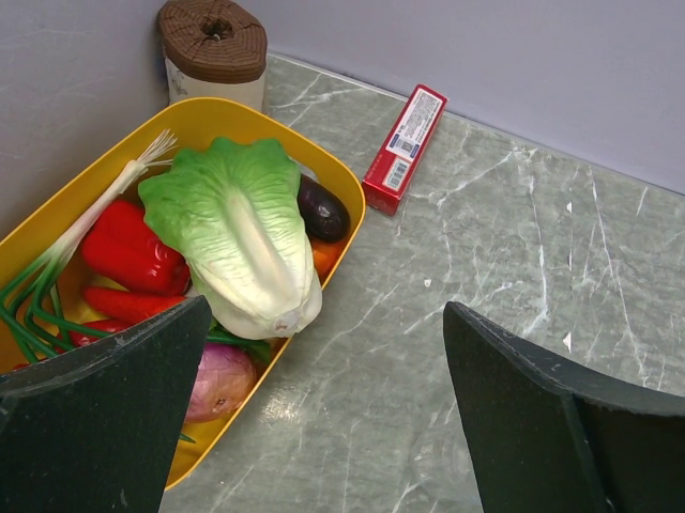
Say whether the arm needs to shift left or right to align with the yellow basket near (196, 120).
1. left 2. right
1. left

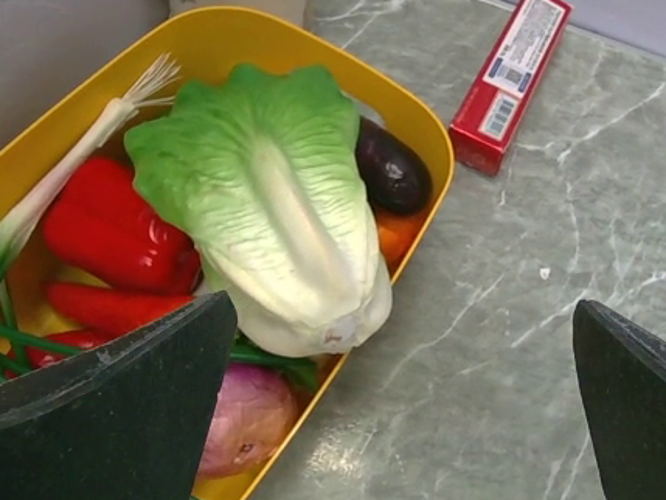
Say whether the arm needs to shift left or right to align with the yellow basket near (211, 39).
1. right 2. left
2. left

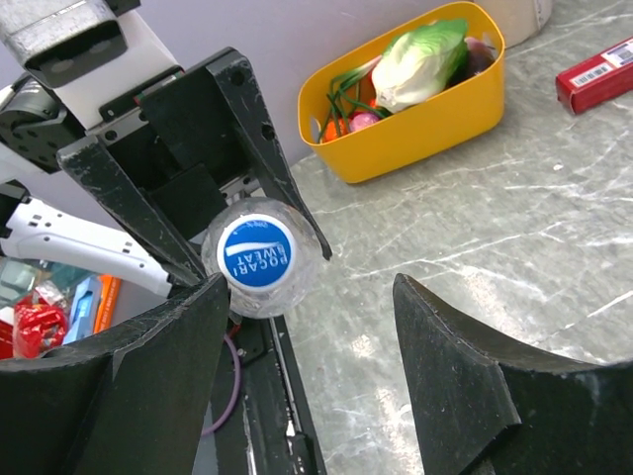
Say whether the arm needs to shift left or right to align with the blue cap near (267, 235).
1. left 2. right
1. left

